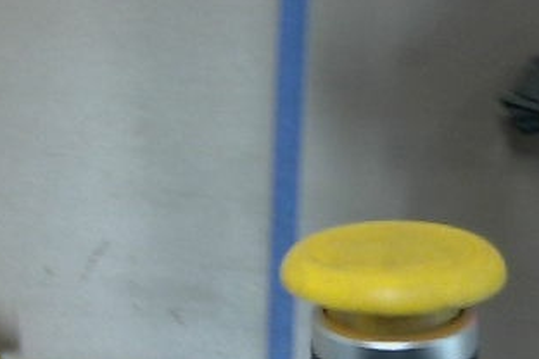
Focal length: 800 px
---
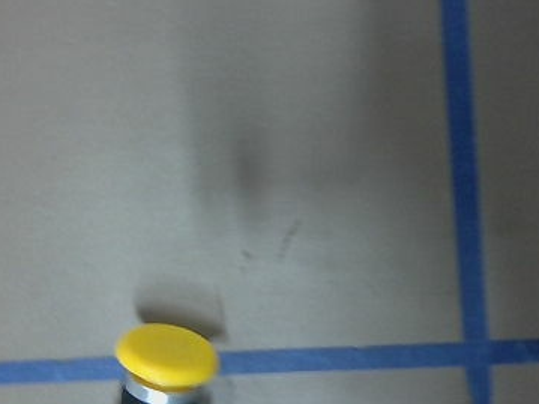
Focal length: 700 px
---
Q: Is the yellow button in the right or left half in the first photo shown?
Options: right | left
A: right
